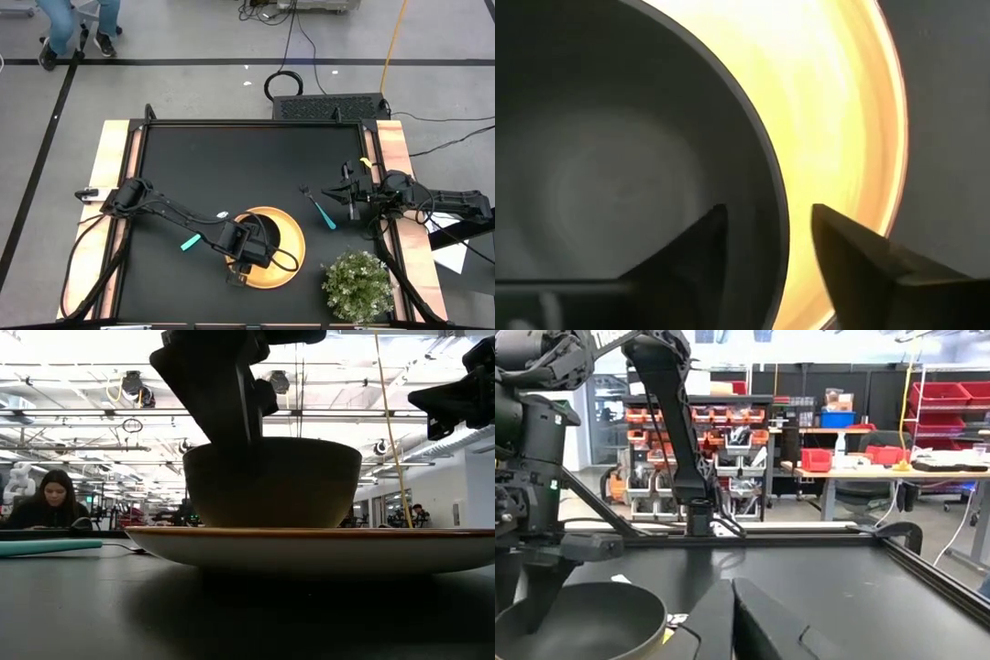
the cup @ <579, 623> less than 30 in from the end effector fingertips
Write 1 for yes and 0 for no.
1
